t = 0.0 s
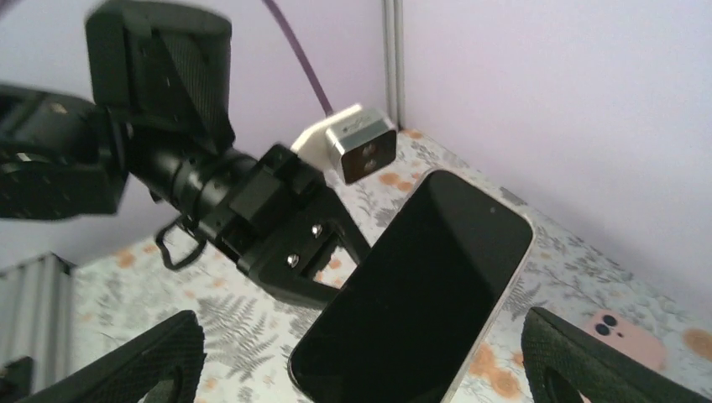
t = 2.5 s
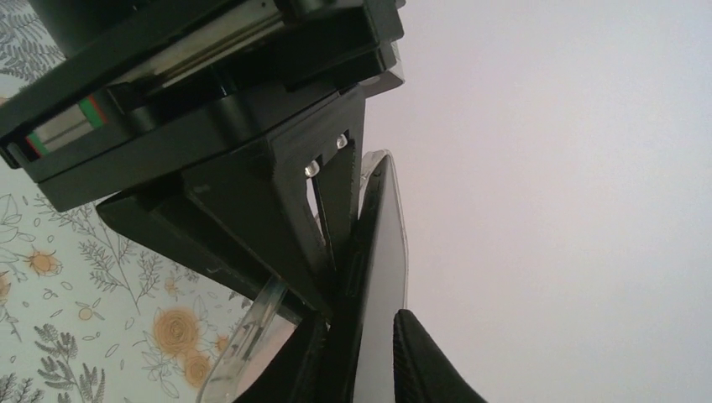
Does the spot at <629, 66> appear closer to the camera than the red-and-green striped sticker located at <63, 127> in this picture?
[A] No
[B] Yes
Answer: [A]
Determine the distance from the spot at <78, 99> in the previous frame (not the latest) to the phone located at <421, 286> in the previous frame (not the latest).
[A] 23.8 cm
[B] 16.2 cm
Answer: [A]
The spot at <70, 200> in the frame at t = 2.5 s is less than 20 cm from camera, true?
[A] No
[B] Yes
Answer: [B]
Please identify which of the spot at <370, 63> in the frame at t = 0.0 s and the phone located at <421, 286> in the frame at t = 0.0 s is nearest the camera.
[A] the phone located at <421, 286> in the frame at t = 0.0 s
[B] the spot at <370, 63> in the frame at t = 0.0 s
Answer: [A]
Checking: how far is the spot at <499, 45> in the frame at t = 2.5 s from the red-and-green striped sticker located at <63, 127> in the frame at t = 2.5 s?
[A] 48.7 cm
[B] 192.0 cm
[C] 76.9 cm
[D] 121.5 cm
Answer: [A]
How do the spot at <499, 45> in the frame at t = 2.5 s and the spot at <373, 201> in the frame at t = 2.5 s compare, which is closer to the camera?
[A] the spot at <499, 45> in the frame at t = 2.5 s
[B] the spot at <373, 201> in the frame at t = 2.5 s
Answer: [B]
